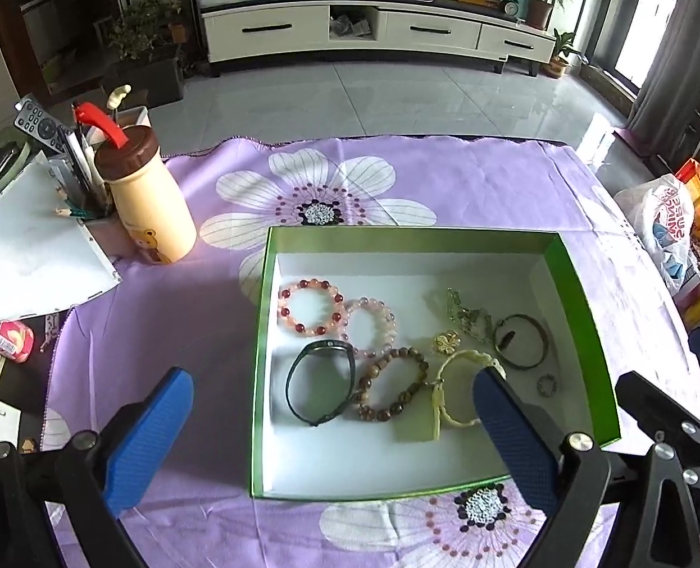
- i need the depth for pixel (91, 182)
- 0.284 meters
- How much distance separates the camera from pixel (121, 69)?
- 1.127 meters
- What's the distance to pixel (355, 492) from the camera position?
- 0.234 meters
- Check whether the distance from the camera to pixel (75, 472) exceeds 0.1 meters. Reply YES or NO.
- NO
